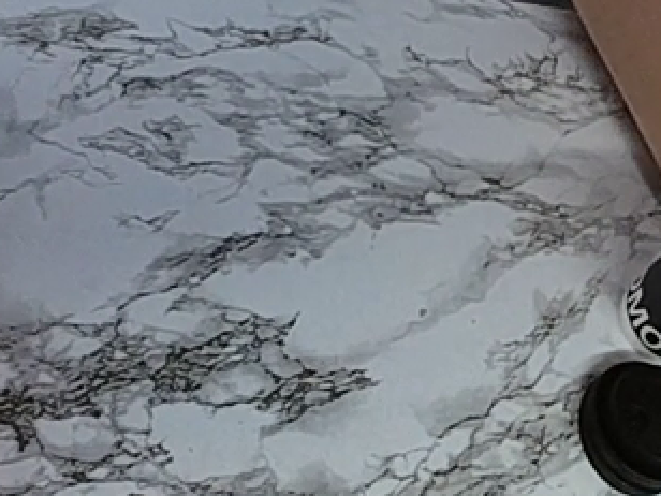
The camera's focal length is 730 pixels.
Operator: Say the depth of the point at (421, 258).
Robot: ~45.1 centimetres
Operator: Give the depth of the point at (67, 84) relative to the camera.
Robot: ~42.9 centimetres
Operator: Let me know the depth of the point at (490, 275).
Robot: ~46.0 centimetres
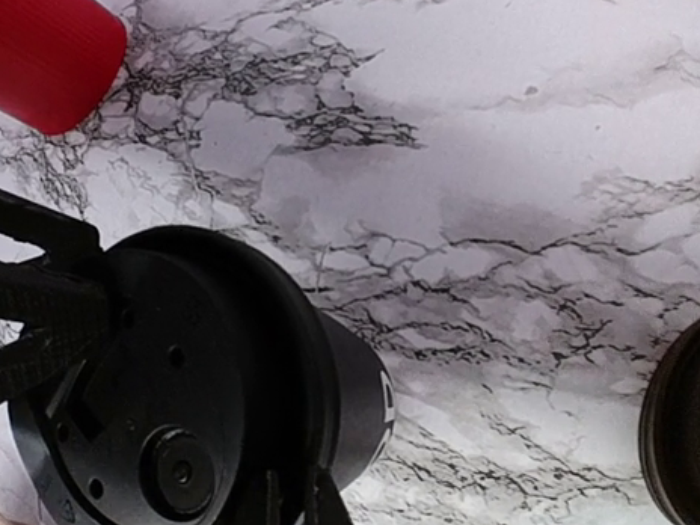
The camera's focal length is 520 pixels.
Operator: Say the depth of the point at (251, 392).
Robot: ~9.2 centimetres
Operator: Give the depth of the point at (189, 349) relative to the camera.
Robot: ~9.8 centimetres
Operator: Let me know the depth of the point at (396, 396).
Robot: ~20.3 centimetres
